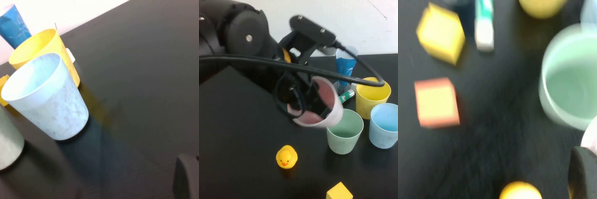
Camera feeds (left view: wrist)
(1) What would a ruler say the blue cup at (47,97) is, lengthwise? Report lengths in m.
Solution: around 0.099 metres
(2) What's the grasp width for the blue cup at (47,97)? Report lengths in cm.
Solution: About 6.1 centimetres across.
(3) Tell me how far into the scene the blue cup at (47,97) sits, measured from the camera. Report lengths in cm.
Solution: Roughly 23.3 centimetres.
